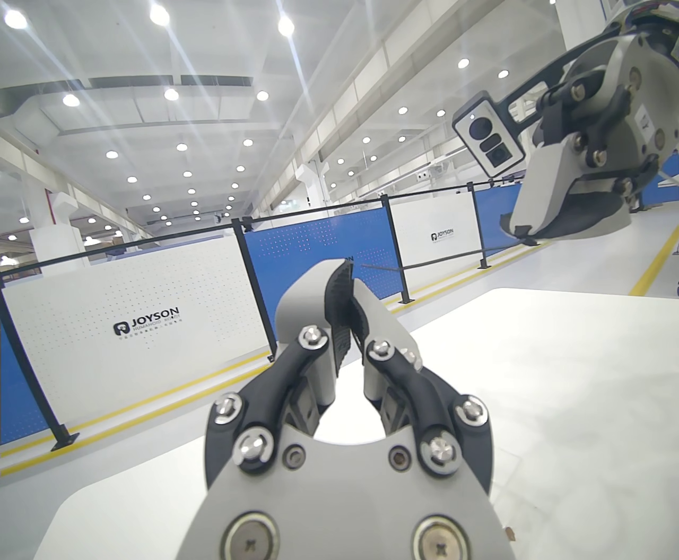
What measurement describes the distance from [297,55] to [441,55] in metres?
2.35

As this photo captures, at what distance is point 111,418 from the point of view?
1537 mm

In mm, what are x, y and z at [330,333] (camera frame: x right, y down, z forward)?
(-6, 21, 100)

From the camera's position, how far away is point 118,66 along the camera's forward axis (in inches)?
119.47

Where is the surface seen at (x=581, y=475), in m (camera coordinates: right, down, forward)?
(0.209, 0.174, 0.201)

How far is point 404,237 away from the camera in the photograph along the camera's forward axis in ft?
8.81

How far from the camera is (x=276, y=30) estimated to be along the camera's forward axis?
10.801 feet

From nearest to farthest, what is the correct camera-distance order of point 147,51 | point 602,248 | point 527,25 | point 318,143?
point 602,248
point 147,51
point 527,25
point 318,143

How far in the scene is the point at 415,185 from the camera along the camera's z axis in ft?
18.72

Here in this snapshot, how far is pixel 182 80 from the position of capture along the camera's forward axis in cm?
354.4

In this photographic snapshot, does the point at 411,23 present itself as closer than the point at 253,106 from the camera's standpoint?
Yes

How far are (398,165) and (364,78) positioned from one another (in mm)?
1952

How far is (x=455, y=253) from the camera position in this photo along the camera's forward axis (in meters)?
2.99

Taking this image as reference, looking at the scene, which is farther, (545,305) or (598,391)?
(545,305)

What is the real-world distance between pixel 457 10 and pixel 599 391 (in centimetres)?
501.2

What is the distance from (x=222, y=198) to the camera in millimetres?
6537

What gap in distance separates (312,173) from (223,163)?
2.00m

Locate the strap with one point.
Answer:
[380, 267]
